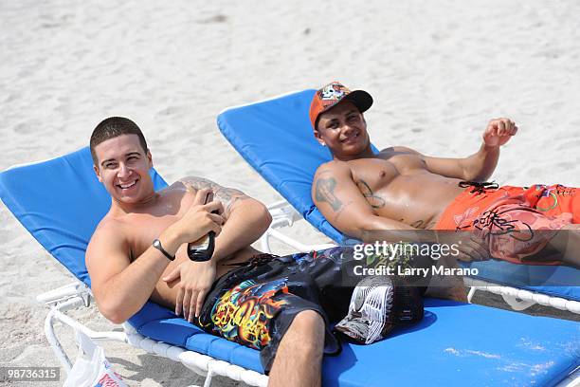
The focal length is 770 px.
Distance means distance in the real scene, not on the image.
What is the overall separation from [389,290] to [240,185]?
9.98ft

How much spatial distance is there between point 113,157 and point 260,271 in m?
0.79

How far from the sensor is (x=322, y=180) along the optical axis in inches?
163

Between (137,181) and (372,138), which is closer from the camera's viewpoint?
(137,181)

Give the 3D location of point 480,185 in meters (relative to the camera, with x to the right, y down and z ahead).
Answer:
(1.00, -0.04, 4.06)

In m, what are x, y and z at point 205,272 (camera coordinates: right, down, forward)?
(-0.34, 0.32, 3.13)

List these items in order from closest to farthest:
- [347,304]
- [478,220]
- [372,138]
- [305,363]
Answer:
[305,363] → [347,304] → [478,220] → [372,138]

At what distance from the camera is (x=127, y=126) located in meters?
3.34

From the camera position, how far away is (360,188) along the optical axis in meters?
4.16

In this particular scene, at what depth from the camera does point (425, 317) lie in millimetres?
3072

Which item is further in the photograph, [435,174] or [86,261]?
[435,174]

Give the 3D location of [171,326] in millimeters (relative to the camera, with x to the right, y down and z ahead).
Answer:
(-478, 536, 3113)

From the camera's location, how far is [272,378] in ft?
8.34

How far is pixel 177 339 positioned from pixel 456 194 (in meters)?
1.72

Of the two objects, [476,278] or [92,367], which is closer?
[92,367]

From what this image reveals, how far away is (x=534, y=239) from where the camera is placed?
347 centimetres

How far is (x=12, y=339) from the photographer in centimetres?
405

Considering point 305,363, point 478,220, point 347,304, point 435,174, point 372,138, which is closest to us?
point 305,363

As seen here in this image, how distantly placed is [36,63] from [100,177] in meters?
6.11

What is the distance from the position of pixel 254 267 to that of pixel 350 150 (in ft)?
4.19

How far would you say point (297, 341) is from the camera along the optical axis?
8.52 ft

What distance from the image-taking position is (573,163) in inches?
219

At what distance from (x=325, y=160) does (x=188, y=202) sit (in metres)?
1.37
